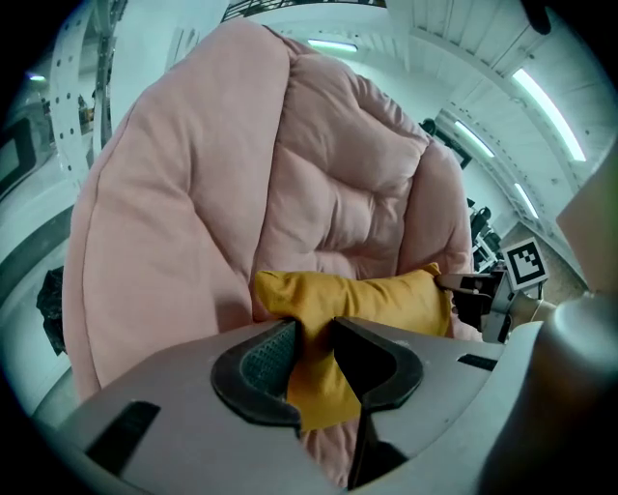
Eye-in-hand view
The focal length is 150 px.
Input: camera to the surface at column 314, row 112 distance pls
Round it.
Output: About 7 inches
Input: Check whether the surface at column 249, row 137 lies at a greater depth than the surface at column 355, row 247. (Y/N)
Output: N
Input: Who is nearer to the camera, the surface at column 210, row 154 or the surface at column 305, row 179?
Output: The surface at column 210, row 154
